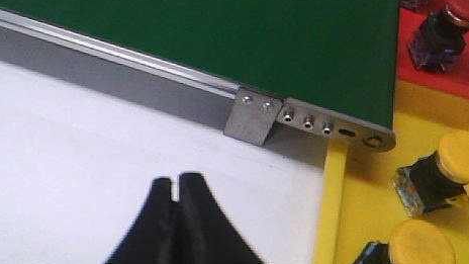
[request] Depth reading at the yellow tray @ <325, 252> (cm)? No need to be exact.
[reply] About 34 cm.
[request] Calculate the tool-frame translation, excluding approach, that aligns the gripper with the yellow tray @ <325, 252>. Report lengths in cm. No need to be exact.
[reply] 10 cm right, 16 cm down.
